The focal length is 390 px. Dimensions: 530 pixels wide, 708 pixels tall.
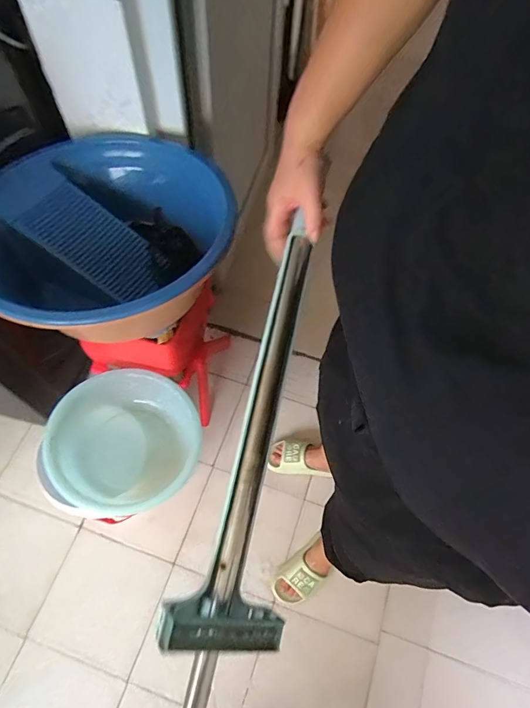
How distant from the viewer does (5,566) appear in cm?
103.6

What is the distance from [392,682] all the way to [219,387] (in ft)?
3.156

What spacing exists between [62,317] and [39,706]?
103.7 cm

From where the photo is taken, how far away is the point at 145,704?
0.845m

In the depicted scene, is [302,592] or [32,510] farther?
[32,510]

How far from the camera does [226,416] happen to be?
1.274 m

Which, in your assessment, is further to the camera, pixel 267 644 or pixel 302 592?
pixel 302 592

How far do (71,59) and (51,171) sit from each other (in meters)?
0.205

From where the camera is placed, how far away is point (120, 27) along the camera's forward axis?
31.53 inches

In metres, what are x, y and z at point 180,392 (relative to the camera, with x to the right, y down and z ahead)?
(-0.192, 0.098, 0.864)

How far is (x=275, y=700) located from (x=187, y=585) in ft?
1.234

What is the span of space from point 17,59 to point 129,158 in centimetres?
24.6

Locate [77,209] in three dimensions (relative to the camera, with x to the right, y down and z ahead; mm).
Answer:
(-392, -285, 847)

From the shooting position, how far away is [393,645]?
908 mm

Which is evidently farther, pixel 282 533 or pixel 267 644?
pixel 282 533

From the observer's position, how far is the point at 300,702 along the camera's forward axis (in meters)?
0.907

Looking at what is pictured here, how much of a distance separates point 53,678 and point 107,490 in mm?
575

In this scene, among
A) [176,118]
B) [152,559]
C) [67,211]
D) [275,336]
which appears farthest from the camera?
[152,559]

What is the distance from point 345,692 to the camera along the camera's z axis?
922 millimetres

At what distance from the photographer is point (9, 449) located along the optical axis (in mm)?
1186

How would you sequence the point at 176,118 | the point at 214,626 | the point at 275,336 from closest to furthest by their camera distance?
the point at 214,626 < the point at 275,336 < the point at 176,118

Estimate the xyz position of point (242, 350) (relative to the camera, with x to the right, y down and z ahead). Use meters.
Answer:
(-0.083, 0.006, 1.399)

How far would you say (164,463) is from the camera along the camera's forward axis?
34.22 inches
